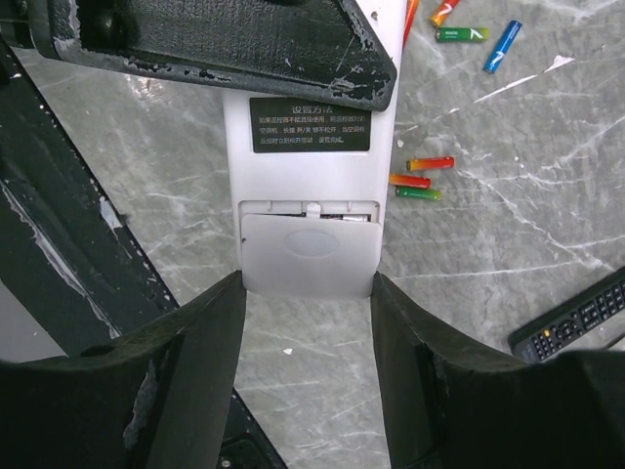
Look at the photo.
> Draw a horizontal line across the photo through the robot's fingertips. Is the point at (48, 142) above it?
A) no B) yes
B
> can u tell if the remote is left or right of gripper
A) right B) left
A
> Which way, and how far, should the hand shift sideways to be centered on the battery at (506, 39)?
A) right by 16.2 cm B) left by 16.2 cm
A
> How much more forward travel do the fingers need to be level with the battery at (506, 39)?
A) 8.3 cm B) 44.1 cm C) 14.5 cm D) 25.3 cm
D
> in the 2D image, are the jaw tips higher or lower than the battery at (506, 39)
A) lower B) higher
A
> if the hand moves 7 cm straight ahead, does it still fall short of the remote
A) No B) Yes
B
